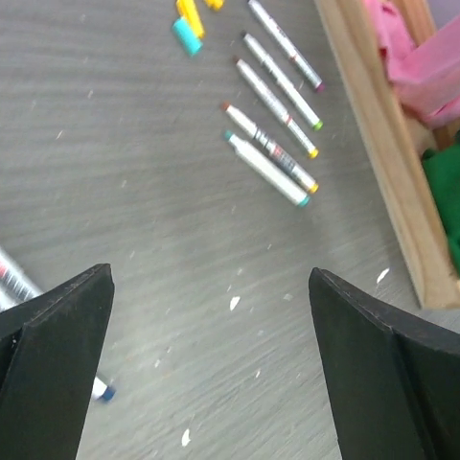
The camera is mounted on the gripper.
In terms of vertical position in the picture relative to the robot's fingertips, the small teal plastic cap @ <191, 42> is further up.
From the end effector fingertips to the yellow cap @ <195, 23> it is 282mm.
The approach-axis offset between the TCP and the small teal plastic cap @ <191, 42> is 261mm.
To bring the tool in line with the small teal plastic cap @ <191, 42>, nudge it left.
